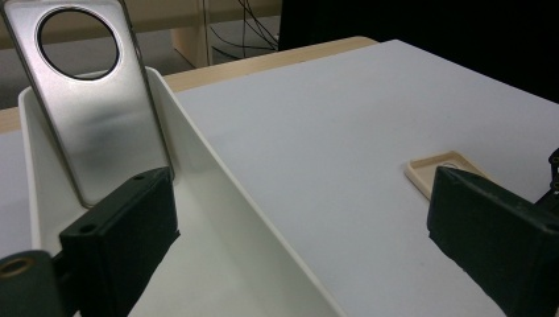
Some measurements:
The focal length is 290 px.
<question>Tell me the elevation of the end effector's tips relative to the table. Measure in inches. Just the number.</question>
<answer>5.2</answer>
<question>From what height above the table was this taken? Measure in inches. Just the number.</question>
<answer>8.3</answer>
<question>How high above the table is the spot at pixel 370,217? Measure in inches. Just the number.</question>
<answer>0.0</answer>
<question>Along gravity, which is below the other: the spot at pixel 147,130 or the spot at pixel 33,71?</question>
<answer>spot at pixel 147,130</answer>
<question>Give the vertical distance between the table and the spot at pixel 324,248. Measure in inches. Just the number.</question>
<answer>0.0</answer>
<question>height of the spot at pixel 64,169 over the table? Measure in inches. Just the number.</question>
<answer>1.6</answer>
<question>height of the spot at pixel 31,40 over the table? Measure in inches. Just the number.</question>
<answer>4.9</answer>
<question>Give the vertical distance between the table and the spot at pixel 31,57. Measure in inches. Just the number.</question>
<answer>4.6</answer>
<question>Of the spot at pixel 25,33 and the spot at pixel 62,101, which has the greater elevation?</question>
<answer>spot at pixel 25,33</answer>
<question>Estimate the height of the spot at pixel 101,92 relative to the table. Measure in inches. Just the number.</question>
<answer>3.4</answer>
